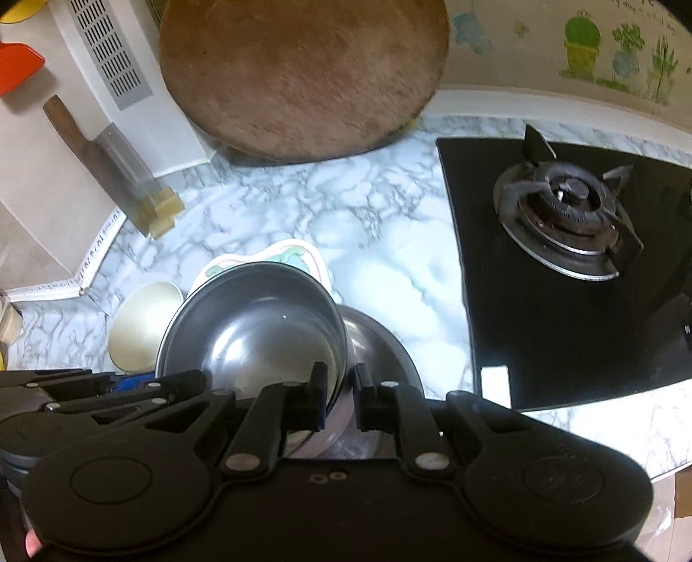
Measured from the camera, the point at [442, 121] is 0.48 meters away.
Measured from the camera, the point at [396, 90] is 0.36 meters away.
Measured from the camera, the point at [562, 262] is 0.28 meters away.
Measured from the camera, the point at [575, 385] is 0.21 meters away.
